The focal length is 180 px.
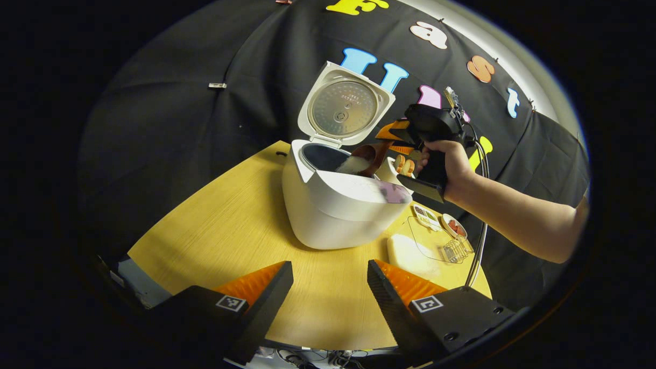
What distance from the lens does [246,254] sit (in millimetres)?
268

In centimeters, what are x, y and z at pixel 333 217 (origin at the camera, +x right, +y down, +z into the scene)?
(0.9, 6.0, 26.8)

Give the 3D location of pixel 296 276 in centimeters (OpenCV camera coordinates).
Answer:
(-5.9, 19.3, 27.2)

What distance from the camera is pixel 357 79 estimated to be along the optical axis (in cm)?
35.5

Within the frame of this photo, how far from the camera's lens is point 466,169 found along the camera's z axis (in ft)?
0.59

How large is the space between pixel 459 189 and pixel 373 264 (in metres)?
0.17

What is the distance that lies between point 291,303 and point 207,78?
912mm

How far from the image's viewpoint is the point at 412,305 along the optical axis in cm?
6.6

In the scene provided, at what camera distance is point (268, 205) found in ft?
1.35

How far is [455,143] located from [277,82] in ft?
2.50

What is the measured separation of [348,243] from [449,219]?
796 millimetres

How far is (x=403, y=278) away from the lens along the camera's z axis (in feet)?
0.34

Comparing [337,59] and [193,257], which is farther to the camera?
[337,59]

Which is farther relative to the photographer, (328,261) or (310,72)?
(310,72)

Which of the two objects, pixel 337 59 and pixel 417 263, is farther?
pixel 337 59

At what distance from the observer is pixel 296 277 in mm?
269

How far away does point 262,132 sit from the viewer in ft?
2.50
